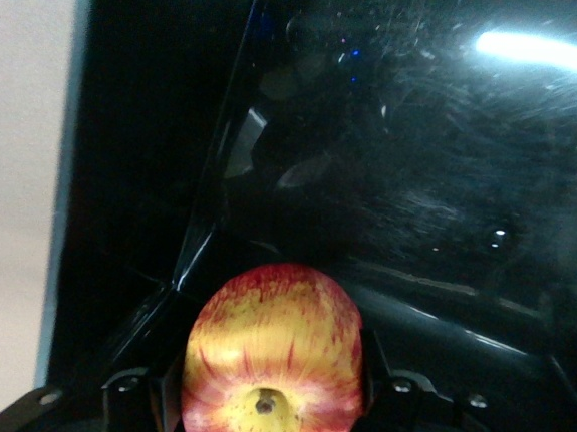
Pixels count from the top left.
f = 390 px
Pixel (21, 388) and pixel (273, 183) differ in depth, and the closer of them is pixel (273, 183).
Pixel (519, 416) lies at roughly 0.097 m from the camera.
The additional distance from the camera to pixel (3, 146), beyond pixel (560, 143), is 0.053 m.
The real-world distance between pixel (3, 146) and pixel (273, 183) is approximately 0.155 m.
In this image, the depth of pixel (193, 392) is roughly 0.128 m.
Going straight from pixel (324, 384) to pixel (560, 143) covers 0.146 m.
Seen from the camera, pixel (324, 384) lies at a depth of 0.123 m.
